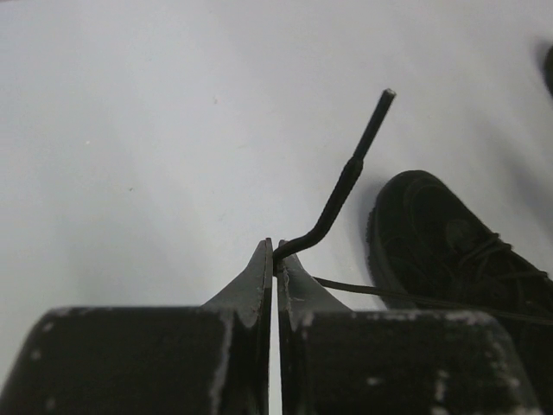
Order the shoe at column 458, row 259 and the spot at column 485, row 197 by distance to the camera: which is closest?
The shoe at column 458, row 259.

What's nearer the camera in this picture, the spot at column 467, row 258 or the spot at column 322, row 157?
The spot at column 467, row 258.

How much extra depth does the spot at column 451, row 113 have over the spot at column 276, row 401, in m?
Roughly 0.147 metres.

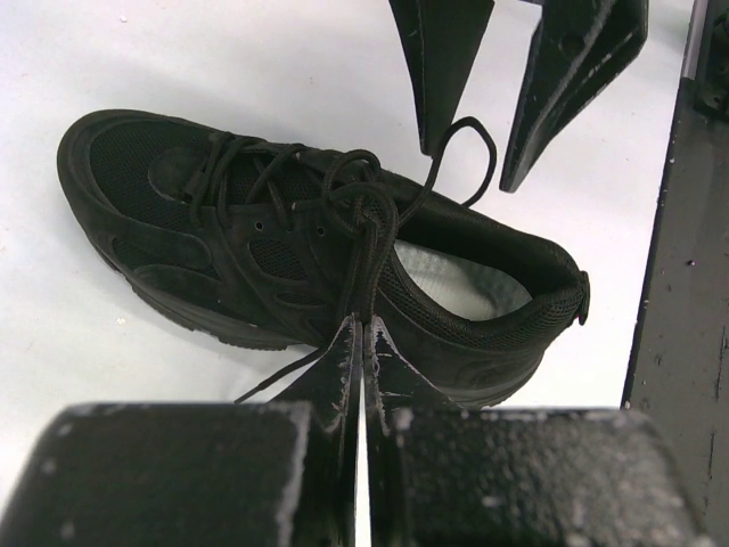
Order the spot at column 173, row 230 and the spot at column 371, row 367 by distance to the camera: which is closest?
The spot at column 371, row 367.

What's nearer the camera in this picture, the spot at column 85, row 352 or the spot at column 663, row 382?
The spot at column 85, row 352.

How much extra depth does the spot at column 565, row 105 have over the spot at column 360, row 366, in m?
Roughly 0.090 metres.

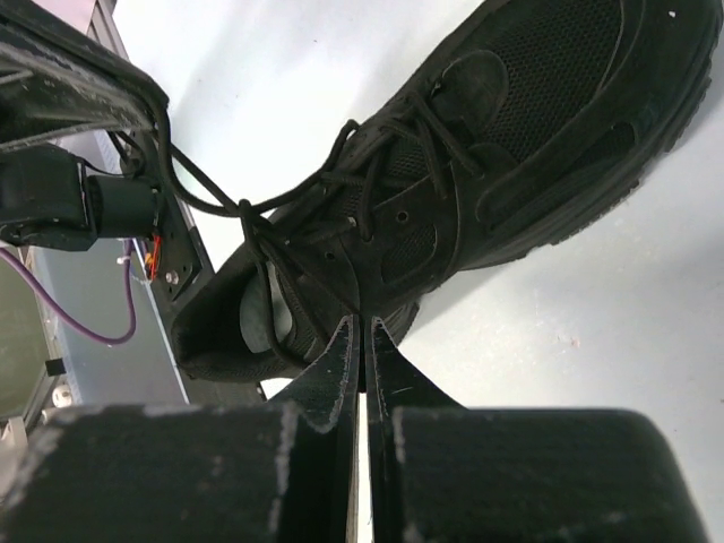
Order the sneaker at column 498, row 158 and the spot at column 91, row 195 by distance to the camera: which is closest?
The sneaker at column 498, row 158.

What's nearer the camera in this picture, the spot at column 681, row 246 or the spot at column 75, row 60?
The spot at column 75, row 60.

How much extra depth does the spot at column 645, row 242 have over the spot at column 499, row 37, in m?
Roughly 0.031 metres.

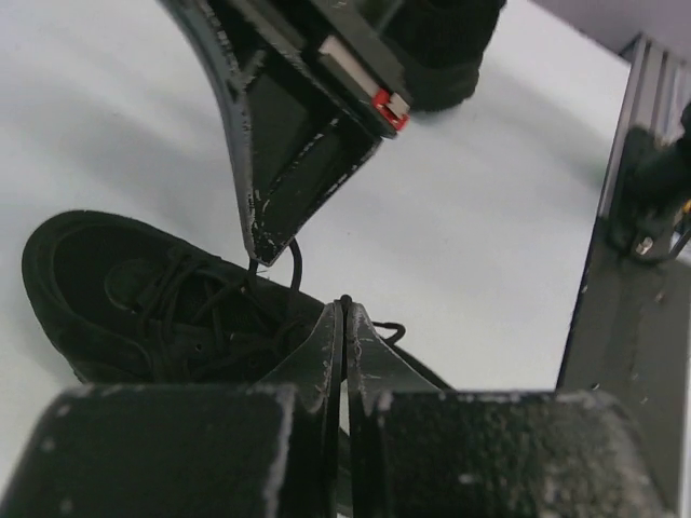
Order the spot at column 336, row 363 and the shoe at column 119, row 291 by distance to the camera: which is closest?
The spot at column 336, row 363.

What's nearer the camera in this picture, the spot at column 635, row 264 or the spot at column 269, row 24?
The spot at column 269, row 24.

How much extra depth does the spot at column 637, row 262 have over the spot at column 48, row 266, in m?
Roughly 0.203 metres.

